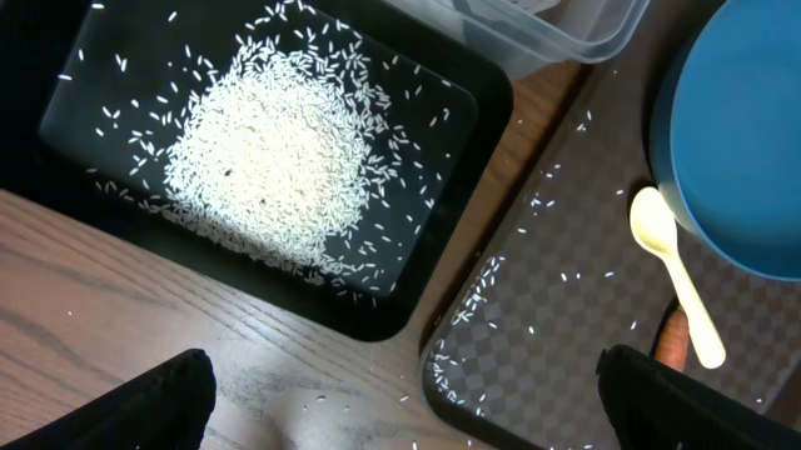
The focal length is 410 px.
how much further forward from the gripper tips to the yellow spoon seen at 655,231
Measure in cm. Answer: 19.1 cm
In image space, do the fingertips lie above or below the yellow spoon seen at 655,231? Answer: below
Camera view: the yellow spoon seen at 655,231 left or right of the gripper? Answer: right
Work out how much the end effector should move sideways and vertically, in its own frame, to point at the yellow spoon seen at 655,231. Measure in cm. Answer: right 18.3 cm, then down 6.1 cm
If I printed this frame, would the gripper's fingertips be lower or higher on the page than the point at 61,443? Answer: higher
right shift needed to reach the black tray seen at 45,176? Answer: no
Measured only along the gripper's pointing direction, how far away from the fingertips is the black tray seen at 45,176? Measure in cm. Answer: 16.6 cm
